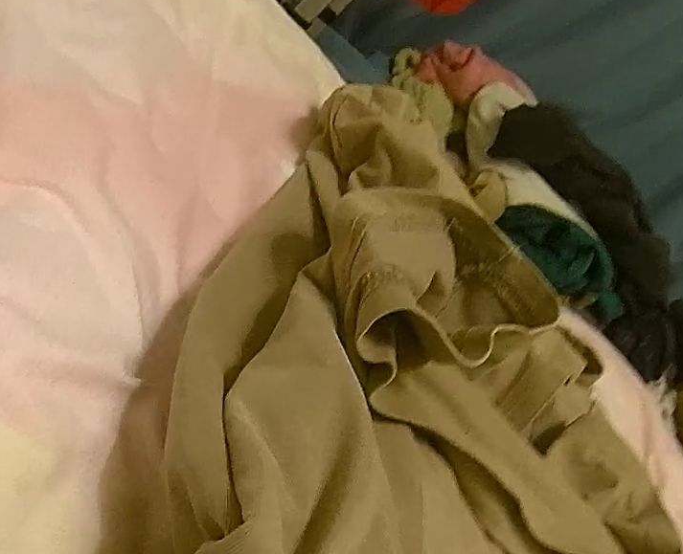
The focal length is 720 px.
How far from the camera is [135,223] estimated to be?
0.26 metres

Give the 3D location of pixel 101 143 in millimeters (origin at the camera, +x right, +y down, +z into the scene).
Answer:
(-93, -57, 271)

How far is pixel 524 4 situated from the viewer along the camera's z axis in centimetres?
145.0

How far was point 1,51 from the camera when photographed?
0.26 m

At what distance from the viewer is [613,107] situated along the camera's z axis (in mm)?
1541

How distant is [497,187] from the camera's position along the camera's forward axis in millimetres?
1212

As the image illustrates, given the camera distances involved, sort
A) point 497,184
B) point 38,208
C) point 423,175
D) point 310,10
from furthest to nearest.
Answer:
point 497,184 → point 310,10 → point 423,175 → point 38,208

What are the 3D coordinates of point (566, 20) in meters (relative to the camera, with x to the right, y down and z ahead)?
(0.499, -0.587, 1.460)

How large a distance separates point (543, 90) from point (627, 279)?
0.51m

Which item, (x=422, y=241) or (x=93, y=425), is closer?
(x=93, y=425)

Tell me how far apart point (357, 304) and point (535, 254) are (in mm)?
1036

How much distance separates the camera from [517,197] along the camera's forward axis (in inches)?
47.46

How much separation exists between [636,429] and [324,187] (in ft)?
1.45

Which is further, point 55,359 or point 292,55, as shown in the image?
point 292,55

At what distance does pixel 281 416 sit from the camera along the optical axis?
0.18 m

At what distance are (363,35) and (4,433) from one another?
1.45 meters

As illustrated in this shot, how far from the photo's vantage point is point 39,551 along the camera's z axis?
6.00 inches

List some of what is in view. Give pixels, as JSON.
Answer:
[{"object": "tan garment", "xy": [383, 443]}]
